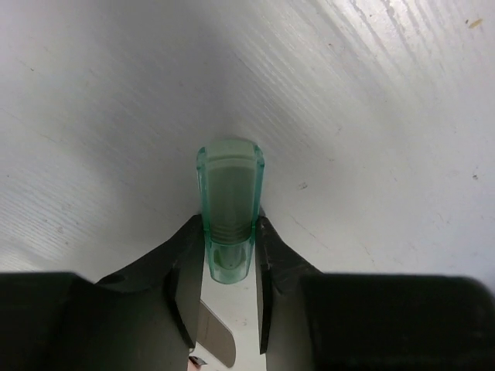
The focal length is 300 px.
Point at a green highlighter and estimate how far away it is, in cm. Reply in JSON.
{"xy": [230, 164], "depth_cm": 12.2}
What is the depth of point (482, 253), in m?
0.164
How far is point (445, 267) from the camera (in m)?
0.171
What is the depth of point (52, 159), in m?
0.129
